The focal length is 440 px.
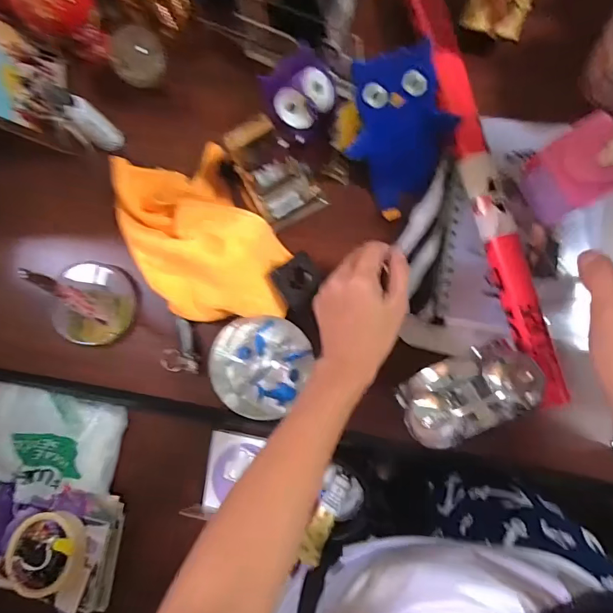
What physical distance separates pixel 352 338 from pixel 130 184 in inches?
12.04

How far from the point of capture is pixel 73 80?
0.543m

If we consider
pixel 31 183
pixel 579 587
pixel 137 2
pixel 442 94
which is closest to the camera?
pixel 579 587

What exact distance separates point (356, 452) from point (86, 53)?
620mm

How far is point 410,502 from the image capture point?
61.8 centimetres

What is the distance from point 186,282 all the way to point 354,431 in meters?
0.346

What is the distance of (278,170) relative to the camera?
45.9cm

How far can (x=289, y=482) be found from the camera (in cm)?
31.5

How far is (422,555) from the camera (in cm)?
36.9

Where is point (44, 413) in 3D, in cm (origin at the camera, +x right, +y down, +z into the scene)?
(-32.1, 13.2, 53.4)

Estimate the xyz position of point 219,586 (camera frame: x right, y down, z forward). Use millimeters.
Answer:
(-54, 174, 265)

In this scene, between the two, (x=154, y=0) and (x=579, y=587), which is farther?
(x=154, y=0)

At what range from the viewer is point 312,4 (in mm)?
432

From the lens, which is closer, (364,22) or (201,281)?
(201,281)

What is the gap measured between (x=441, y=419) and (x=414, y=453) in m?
0.324

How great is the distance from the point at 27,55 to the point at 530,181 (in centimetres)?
54.6

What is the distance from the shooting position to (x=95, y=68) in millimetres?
563

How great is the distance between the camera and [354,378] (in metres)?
0.358

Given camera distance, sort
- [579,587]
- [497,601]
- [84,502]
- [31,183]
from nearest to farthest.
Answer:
[497,601] < [579,587] < [84,502] < [31,183]

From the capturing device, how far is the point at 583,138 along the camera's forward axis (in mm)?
390

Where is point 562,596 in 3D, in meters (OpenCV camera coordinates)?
(0.206, 0.234, 0.347)

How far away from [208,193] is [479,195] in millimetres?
277

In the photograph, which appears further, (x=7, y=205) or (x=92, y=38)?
(x=7, y=205)
